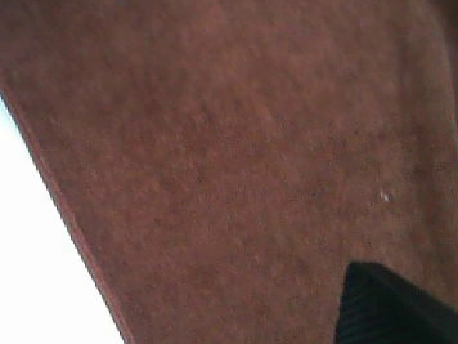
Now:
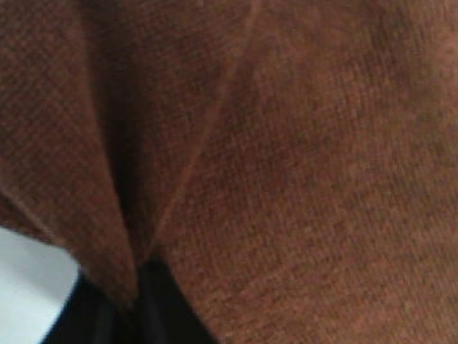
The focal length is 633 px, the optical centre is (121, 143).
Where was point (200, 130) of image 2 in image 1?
out of view
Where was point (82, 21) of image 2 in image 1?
out of view
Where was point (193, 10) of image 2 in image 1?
out of view
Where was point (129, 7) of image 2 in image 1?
out of view
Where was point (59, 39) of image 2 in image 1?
out of view
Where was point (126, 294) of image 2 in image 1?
on the gripper
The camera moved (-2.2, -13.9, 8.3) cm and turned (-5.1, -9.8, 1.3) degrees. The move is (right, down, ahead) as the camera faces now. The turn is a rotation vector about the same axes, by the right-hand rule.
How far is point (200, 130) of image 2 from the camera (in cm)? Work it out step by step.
In image 1: out of view, so can't triangulate
Depth by eye ≈ 12.2 cm
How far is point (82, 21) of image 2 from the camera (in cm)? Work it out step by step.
In image 1: out of view, so can't triangulate
Depth by eye ≈ 11.1 cm
